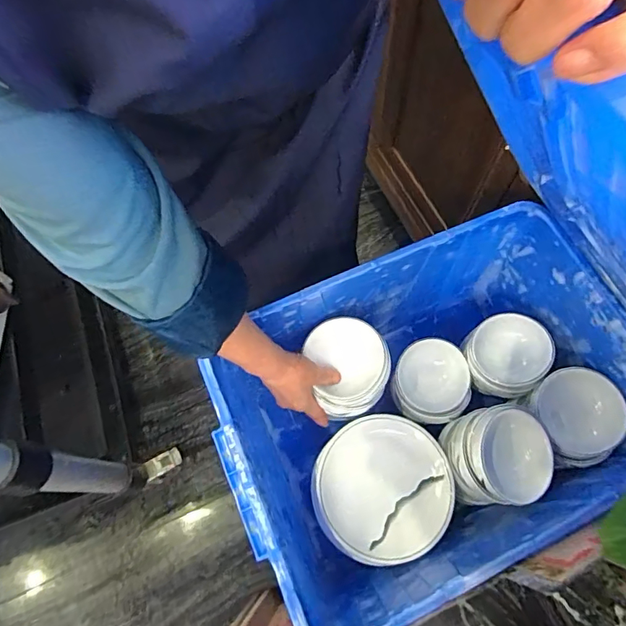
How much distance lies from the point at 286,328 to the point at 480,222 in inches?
11.16

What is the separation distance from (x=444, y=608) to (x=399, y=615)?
0.042 metres

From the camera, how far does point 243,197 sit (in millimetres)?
613

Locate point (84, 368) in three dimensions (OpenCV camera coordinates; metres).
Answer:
(-0.457, 0.111, 0.965)

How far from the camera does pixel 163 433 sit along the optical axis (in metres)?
1.072

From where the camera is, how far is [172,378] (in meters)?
1.132

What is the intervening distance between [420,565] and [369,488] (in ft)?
0.339

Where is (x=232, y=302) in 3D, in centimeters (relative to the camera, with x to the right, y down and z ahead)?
(-7.0, -1.0, 41.8)

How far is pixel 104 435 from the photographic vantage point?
0.925m

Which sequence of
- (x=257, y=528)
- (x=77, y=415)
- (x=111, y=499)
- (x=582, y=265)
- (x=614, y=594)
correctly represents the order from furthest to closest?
(x=111, y=499) → (x=77, y=415) → (x=582, y=265) → (x=257, y=528) → (x=614, y=594)

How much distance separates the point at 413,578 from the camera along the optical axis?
21.16 inches

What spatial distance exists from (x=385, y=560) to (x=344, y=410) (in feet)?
0.599

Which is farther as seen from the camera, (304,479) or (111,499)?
(111,499)

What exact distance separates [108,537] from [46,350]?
410 millimetres

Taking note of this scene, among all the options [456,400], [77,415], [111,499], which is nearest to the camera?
[456,400]

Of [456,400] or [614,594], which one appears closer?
[614,594]

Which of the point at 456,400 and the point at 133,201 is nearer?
the point at 133,201

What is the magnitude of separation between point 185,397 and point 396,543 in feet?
2.156

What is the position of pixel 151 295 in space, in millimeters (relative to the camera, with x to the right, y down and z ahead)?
(-121, -14, 357)

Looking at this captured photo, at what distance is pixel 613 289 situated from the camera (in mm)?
541

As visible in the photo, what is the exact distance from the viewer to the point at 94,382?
3.161ft

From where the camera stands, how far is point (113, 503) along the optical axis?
40.46 inches

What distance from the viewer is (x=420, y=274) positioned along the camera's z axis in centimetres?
66.0
